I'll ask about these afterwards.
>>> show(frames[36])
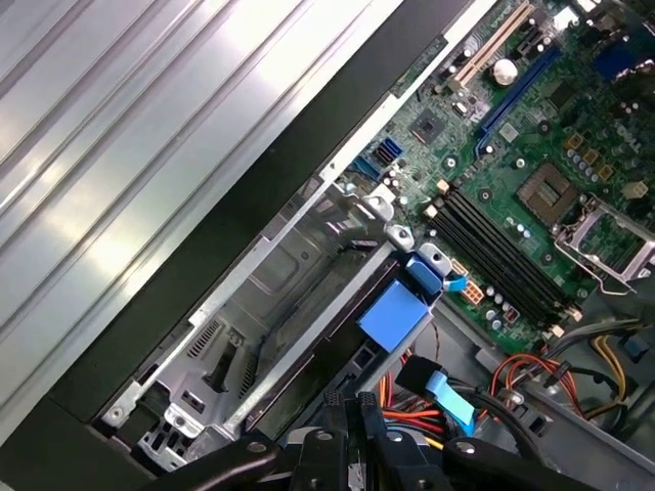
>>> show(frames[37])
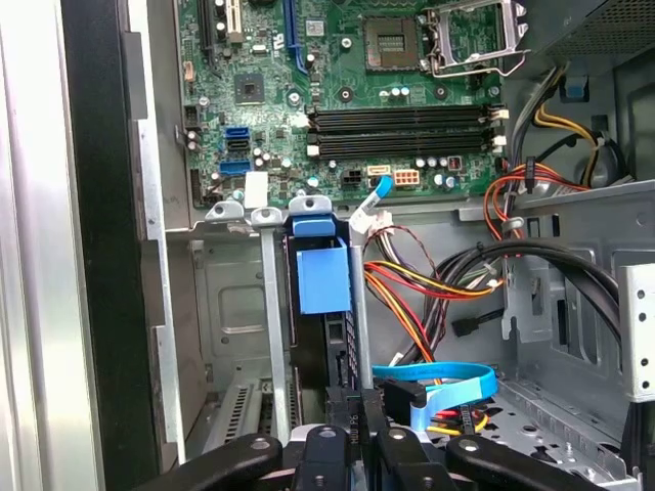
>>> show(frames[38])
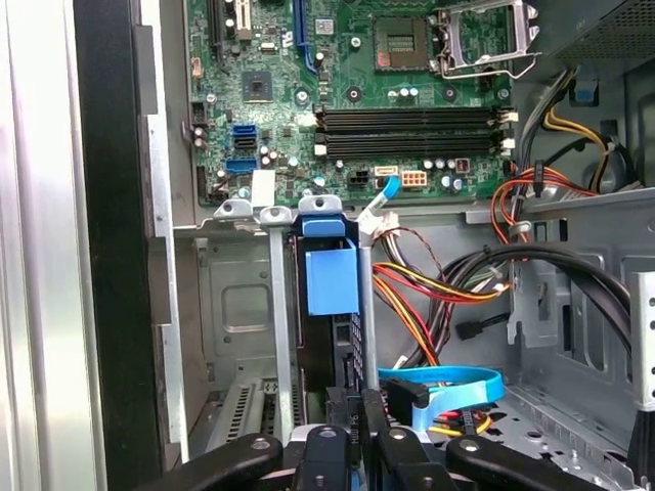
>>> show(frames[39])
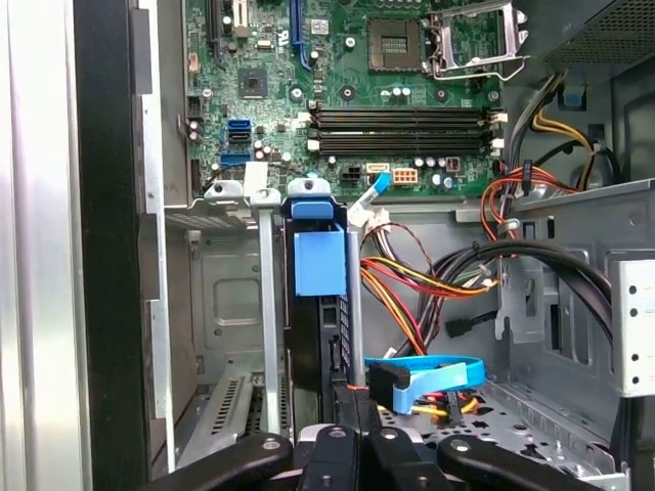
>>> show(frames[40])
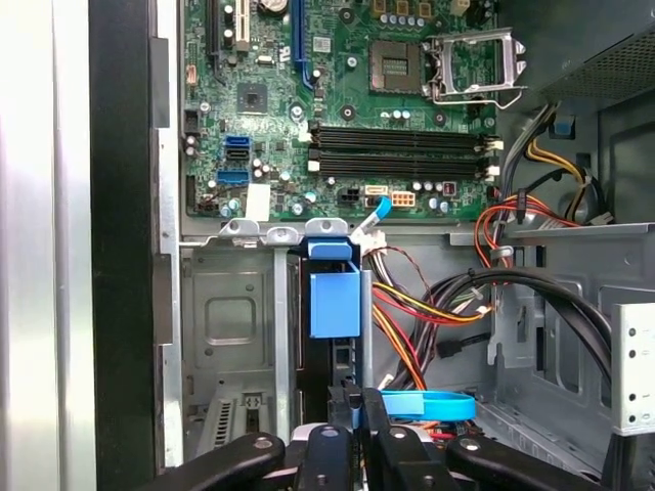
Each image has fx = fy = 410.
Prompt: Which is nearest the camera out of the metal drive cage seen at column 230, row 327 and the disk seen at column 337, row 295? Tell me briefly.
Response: Looks like the disk.

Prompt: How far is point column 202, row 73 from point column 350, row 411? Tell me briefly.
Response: Straight line: 25.5 centimetres.

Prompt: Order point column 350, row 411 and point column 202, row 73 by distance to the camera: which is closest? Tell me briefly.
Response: Point column 350, row 411, I think.

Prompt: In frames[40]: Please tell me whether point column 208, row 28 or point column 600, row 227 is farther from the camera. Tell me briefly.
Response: Farther: point column 208, row 28

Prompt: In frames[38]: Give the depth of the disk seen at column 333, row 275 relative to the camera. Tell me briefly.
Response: Roughly 16.4 centimetres from the viewpoint.

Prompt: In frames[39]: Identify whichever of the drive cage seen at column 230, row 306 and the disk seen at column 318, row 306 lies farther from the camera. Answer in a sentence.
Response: The drive cage sits farther back.

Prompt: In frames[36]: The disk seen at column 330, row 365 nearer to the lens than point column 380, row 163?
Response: Yes.

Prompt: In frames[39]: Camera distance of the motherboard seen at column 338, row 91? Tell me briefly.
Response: About 31.1 centimetres from the camera.

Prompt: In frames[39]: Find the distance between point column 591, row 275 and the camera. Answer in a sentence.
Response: The depth is 22.6 centimetres.

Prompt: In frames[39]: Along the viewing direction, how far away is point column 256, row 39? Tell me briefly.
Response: Roughly 30.3 centimetres from the viewpoint.

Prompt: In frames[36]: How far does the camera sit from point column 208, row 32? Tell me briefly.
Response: Maybe 31.6 centimetres.

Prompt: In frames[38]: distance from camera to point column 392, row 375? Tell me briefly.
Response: Roughly 21.7 centimetres from the viewpoint.

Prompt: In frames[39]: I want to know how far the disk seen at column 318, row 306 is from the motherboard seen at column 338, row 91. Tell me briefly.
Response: Best guess: 20.2 centimetres.

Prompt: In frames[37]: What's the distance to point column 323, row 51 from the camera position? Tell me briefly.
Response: Roughly 30.6 centimetres from the viewpoint.

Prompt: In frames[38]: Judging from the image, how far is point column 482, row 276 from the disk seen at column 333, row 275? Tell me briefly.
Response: Straight line: 17.2 centimetres.

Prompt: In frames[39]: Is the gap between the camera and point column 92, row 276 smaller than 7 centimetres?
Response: No.

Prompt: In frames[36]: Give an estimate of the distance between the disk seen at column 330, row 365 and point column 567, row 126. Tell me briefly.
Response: 29.0 centimetres or so.

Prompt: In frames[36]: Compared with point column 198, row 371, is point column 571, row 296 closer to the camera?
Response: No.

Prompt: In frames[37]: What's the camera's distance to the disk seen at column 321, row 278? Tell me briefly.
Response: 16.6 centimetres or so.

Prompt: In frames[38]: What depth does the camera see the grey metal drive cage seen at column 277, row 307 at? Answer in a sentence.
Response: It's roughly 16.5 centimetres from the lens.

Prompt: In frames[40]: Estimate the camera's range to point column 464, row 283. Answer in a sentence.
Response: I'd estimate 28.7 centimetres.

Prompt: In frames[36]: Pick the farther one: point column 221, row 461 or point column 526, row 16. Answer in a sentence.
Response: Point column 526, row 16 is further.

